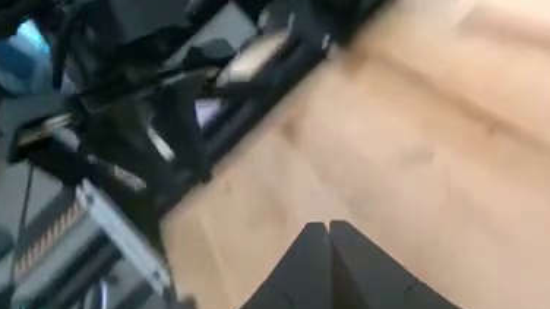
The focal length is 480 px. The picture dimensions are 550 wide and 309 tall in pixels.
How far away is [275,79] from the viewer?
1.942 feet

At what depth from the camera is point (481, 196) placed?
342 mm

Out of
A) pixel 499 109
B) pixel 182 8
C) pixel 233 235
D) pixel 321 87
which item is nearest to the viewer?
pixel 182 8

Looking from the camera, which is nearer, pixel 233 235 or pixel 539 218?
pixel 539 218

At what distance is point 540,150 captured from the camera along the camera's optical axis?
33.4cm

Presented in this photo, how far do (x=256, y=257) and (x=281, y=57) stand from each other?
0.276m

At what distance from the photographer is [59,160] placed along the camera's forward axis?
531 millimetres

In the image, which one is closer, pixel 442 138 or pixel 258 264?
pixel 442 138

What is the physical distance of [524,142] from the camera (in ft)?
1.135

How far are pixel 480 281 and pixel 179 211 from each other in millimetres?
384

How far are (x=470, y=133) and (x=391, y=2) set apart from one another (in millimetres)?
249

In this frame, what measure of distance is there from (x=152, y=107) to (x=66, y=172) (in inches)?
9.85

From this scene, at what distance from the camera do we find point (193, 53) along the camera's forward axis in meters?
0.360

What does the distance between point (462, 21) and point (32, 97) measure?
0.389 metres

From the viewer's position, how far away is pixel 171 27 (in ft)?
1.035

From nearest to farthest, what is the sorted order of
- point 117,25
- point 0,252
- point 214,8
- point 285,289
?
point 285,289 < point 117,25 < point 214,8 < point 0,252

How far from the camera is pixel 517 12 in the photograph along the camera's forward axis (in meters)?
0.427

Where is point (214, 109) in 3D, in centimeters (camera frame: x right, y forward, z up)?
(-8.2, 65.0, 6.1)

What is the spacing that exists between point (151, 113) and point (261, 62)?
32.8 cm

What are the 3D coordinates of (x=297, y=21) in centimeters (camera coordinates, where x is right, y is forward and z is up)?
(2.9, 61.4, 17.1)

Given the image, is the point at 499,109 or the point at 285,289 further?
the point at 499,109

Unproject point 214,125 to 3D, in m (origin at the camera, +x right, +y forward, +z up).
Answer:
(-0.079, 0.629, 0.038)

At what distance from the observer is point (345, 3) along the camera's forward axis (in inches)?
22.45
